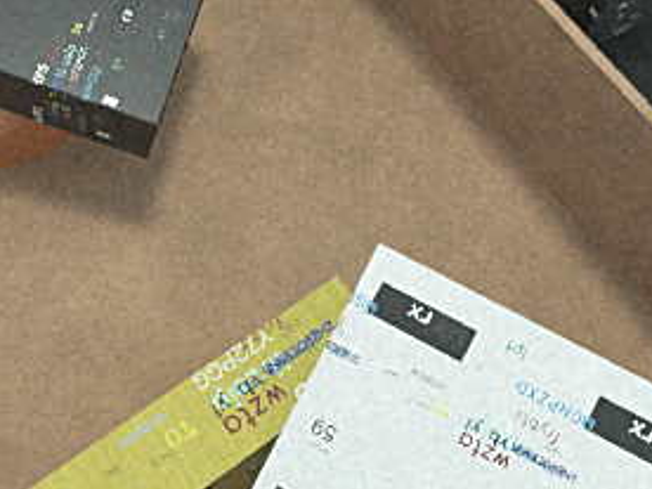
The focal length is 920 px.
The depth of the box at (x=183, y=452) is 39.3 cm.
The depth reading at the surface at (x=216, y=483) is 39.8 cm.
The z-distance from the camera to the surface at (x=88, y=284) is 50.4 cm.
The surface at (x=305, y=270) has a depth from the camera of 52.1 cm.
